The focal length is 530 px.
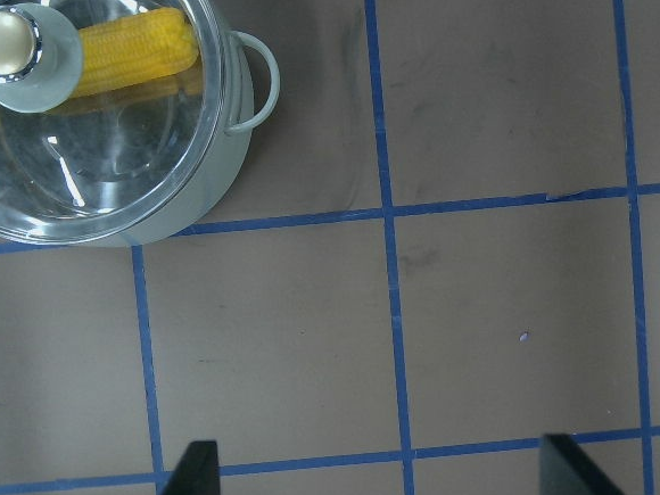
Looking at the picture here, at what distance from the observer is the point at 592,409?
0.511 metres

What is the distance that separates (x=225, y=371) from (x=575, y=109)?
419 millimetres

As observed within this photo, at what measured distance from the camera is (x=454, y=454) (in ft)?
1.691

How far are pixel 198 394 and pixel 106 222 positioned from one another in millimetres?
216

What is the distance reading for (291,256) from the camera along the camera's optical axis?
0.507 m

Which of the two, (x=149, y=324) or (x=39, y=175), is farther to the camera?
(x=149, y=324)

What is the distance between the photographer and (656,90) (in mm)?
494

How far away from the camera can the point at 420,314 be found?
0.508 metres

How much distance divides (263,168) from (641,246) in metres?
0.372

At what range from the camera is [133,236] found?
425mm

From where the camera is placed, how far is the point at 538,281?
19.89 inches

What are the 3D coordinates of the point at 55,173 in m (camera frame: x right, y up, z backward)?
(-0.232, 0.063, -0.449)

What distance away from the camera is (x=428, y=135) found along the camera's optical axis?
49.9 centimetres

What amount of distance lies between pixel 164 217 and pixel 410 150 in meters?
0.235

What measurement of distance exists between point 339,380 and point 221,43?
12.57 inches

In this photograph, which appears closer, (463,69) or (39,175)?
(39,175)

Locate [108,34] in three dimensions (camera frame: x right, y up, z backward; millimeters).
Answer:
(-170, 163, -407)

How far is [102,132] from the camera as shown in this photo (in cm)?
46.0

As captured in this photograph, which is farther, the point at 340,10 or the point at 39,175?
the point at 340,10

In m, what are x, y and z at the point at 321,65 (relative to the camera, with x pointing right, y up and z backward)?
(-0.008, 0.172, -0.497)

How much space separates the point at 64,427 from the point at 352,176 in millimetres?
373
